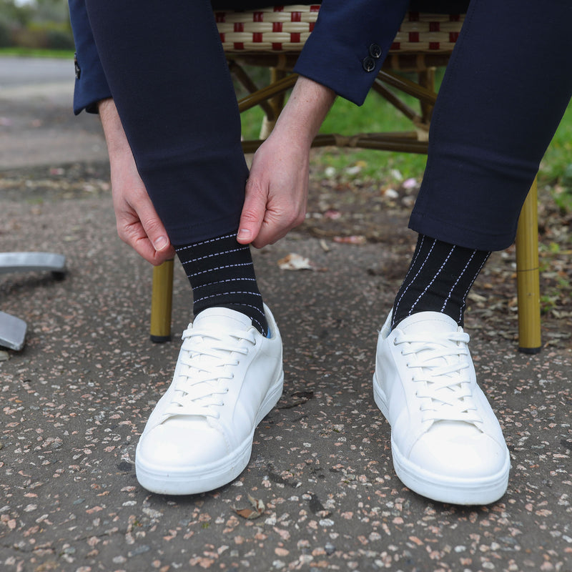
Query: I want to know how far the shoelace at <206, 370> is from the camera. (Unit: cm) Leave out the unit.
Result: 89.3
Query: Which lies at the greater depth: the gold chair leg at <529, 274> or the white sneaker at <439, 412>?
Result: gold chair leg
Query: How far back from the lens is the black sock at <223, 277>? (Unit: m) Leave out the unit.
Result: 0.943
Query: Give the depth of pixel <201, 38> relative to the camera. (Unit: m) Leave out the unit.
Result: 0.889
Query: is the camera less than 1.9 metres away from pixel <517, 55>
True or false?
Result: true
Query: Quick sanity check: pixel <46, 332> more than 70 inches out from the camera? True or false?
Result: false
